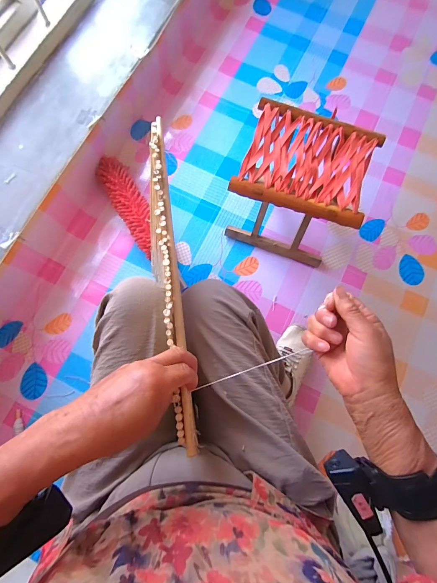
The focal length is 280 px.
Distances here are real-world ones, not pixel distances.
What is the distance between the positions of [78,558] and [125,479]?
12.1 centimetres

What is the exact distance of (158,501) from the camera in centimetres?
29.3

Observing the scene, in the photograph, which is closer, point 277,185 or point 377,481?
point 377,481

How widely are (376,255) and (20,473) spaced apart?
86.7cm

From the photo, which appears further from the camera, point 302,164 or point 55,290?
point 55,290

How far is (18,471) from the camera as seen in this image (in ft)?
0.657

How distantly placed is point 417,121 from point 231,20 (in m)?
0.694

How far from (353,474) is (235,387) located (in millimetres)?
149

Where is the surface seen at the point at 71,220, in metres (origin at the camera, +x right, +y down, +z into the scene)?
(-0.409, -0.198, 0.780)

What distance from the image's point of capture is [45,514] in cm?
23.5

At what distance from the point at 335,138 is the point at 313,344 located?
50.7cm

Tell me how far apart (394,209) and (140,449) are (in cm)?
88.6

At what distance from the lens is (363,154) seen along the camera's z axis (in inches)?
23.29

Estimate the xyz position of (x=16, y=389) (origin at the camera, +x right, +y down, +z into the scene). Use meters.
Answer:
(-0.525, 0.255, 0.727)

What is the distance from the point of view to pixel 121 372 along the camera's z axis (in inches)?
10.21

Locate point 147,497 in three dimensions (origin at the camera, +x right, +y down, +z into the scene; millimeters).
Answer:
(-76, 222, 302)

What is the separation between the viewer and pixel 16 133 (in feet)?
2.298

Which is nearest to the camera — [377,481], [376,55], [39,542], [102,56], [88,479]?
[39,542]

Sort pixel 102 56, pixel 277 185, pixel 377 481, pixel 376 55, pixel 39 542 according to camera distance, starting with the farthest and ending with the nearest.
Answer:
1. pixel 376 55
2. pixel 102 56
3. pixel 277 185
4. pixel 377 481
5. pixel 39 542

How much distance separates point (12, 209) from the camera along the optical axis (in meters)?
0.665

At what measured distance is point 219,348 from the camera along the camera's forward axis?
36.6cm

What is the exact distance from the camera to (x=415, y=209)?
81.4cm

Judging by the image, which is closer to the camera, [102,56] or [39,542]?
[39,542]
